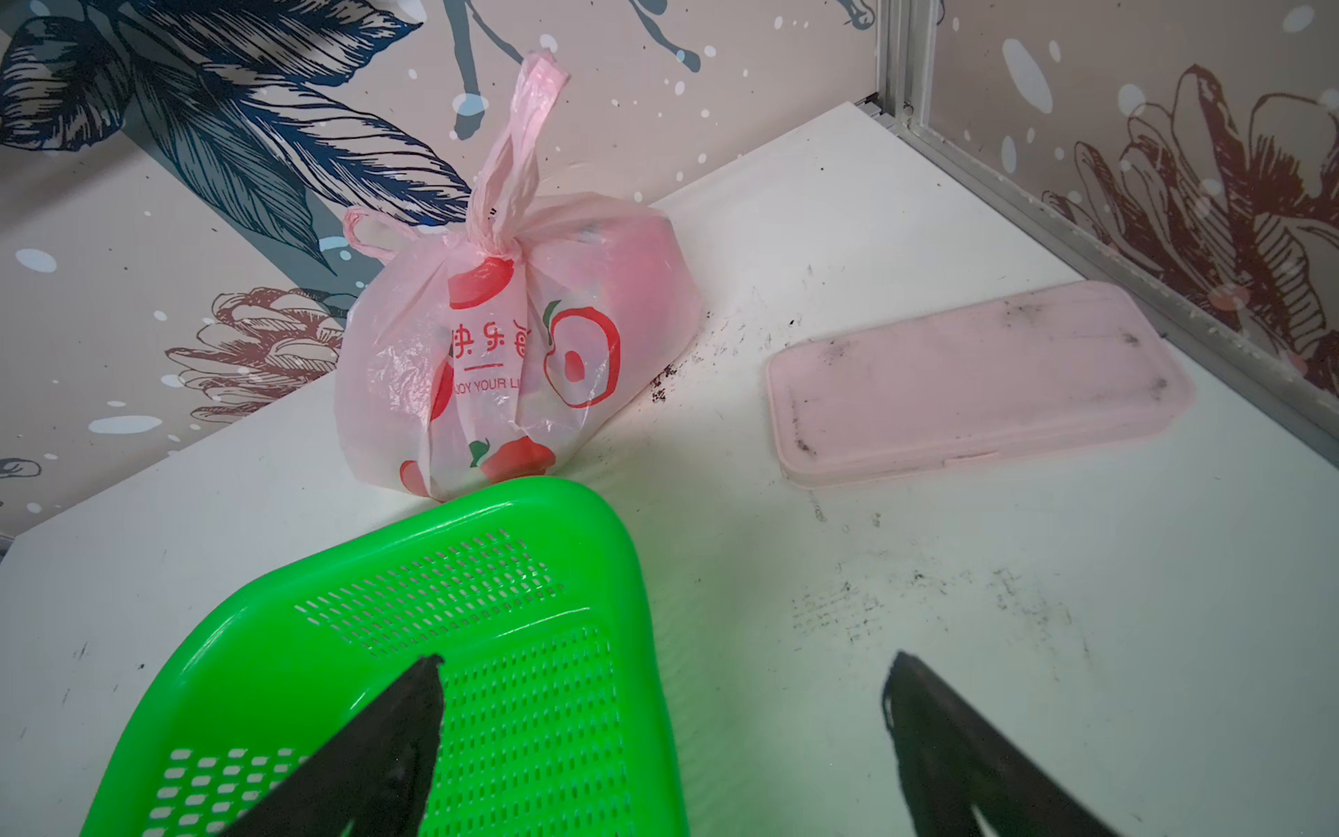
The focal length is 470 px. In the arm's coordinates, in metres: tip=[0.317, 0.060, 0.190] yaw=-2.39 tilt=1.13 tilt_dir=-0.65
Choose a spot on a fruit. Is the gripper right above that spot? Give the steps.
Fruit: at (637, 267)
Spot straight below the gripper: (790, 736)
Gap right in the image ≈ -0.049 m
Gap up in the image ≈ 0.248 m
Image right, in the arm's axes = (cos(yaw), sin(yaw)) = (cos(-2.39), sin(-2.39)) = (-0.731, -0.683)
Image up, in the arm's axes = (-sin(yaw), cos(yaw)) = (0.683, -0.731)
Move = gap right · image right + gap up · image up = -0.049 · (-0.731, -0.683) + 0.248 · (0.683, -0.731) = (0.205, -0.148) m
Goal = tip + move = (0.317, 0.060) + (0.205, -0.148) = (0.522, -0.088) m
Length of the move = √(0.205² + (-0.148)²) = 0.253 m
Lined up (within 0.02 m)? 0.253 ≥ 0.02, so no
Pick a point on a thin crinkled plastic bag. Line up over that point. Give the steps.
Thin crinkled plastic bag: at (507, 349)
Spot straight below the gripper: (790, 736)
Gap right in the image ≈ -0.127 m
Gap up in the image ≈ 0.187 m
Image right, in the arm's axes = (cos(yaw), sin(yaw)) = (cos(-2.39), sin(-2.39)) = (-0.731, -0.683)
Image up, in the arm's axes = (-sin(yaw), cos(yaw)) = (0.683, -0.731)
Move = gap right · image right + gap up · image up = -0.127 · (-0.731, -0.683) + 0.187 · (0.683, -0.731) = (0.221, -0.050) m
Goal = tip + move = (0.317, 0.060) + (0.221, -0.050) = (0.538, 0.010) m
Length of the move = √(0.221² + (-0.050)²) = 0.227 m
Lined up already (within 0.02 m)? 0.227 ≥ 0.02, so no
